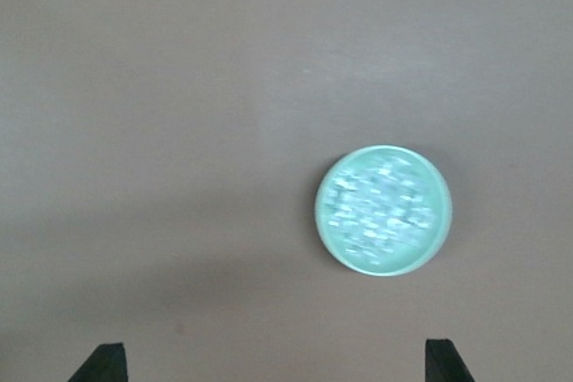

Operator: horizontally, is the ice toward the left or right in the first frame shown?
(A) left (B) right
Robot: B
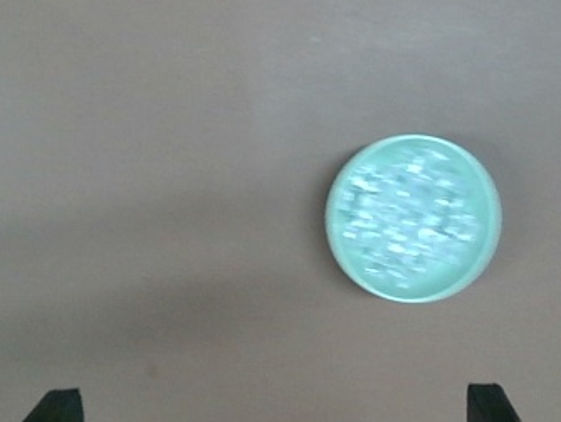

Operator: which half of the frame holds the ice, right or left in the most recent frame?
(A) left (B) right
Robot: B
